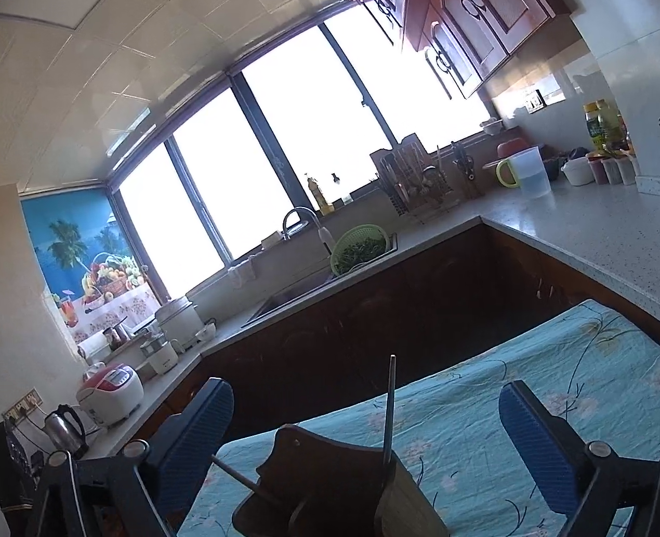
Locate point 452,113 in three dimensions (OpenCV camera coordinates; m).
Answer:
(0.704, -0.936, 1.650)

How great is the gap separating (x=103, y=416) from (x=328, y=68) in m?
2.193

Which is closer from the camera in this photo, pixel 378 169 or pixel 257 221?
pixel 378 169

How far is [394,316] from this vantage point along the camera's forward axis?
127.1 centimetres

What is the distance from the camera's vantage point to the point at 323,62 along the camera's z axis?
5.642 feet

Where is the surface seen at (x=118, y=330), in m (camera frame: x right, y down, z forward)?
(-1.316, 0.352, 1.632)

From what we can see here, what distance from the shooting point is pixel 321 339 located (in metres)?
1.346

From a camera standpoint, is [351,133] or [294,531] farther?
[351,133]

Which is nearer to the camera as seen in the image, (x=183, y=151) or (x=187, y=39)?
(x=187, y=39)

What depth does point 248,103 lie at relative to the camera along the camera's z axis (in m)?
1.850

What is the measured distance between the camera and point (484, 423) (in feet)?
1.080

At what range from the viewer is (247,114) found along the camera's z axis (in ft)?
6.134

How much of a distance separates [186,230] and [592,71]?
2.443 metres

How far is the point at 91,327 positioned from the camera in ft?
5.130

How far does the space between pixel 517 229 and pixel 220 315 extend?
1.845 metres

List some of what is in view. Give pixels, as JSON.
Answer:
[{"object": "metal rod", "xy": [390, 410]}]

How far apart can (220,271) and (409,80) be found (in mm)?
1723

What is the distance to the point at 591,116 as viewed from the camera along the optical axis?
2.334 ft
